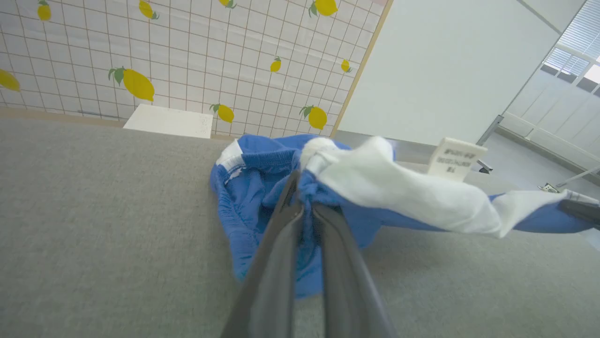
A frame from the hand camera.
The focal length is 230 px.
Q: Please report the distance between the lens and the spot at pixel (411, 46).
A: The depth is 956 millimetres.
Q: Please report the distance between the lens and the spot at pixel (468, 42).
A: The depth is 1001 millimetres.
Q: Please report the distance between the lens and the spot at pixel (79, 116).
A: The depth is 672 millimetres.
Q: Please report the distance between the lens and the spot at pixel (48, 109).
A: The depth is 639 millimetres.
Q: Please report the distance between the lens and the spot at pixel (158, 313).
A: The depth is 136 millimetres.
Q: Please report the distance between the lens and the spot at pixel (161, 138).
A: The depth is 283 millimetres.
